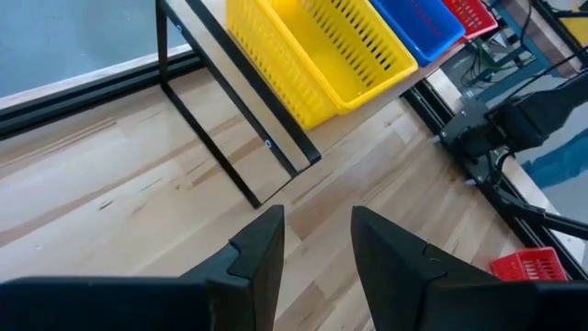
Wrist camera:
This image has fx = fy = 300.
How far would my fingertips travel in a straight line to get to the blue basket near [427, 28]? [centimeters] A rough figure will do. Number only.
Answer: 37
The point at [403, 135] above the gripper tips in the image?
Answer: yes
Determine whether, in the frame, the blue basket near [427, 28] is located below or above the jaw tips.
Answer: above
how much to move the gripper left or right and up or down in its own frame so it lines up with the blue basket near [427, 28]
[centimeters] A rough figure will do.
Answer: 16 right / 10 up
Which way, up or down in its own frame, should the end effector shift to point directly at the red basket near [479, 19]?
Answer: up
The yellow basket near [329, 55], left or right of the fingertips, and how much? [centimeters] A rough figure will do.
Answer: 2 right
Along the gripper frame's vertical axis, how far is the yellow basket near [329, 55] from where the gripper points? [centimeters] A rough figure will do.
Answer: 6 up
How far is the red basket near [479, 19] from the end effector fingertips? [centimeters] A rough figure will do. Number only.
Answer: 41
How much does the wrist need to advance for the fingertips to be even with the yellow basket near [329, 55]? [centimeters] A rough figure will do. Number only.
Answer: 23
